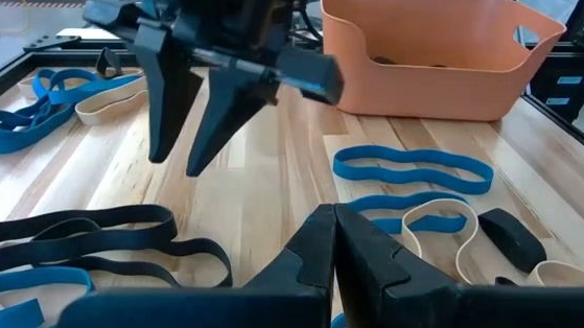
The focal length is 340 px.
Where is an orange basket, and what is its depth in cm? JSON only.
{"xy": [457, 76], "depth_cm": 39.0}
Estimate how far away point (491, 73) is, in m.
0.389
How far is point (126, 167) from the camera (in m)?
0.337
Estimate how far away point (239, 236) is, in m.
0.274
